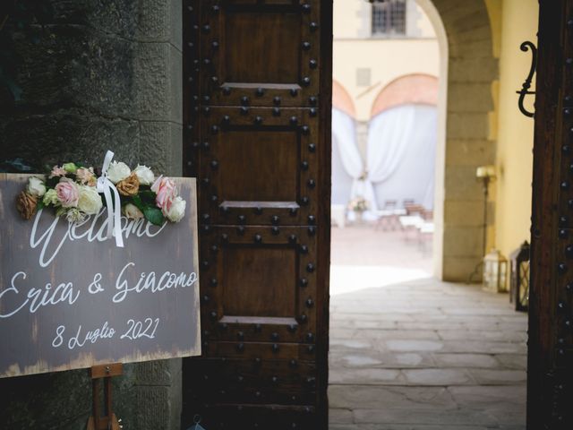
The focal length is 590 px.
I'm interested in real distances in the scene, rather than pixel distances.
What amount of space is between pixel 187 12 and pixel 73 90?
0.59m

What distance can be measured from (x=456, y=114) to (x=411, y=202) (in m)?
8.75

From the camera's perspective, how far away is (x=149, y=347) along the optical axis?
1743 mm

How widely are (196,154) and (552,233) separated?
1479 millimetres

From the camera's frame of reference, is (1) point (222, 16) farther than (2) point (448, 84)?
No

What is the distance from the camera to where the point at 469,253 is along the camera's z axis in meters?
6.41

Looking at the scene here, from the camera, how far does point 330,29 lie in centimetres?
247

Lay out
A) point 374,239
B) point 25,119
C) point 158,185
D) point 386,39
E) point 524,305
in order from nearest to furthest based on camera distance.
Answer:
point 158,185 → point 25,119 → point 524,305 → point 374,239 → point 386,39

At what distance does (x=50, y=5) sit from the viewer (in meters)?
1.95

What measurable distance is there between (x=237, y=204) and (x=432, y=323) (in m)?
2.61

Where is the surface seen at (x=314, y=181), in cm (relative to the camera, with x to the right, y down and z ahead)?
(12, -14, 246)

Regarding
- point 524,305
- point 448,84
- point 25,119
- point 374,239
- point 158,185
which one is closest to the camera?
point 158,185

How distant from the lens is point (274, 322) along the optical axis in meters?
2.52

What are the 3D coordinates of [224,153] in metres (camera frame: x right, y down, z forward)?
(-0.26, -0.26, 2.49)

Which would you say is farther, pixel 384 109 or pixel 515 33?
pixel 384 109

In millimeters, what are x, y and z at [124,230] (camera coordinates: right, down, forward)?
(-469, 45, 1719)

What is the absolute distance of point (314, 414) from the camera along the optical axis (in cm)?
252

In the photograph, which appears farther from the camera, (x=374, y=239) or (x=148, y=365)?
(x=374, y=239)

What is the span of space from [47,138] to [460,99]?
5.03m

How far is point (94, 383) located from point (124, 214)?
1.66 feet

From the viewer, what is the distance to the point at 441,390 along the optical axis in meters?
3.12

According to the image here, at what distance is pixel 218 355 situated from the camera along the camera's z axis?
8.30ft

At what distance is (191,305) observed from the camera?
1.81m
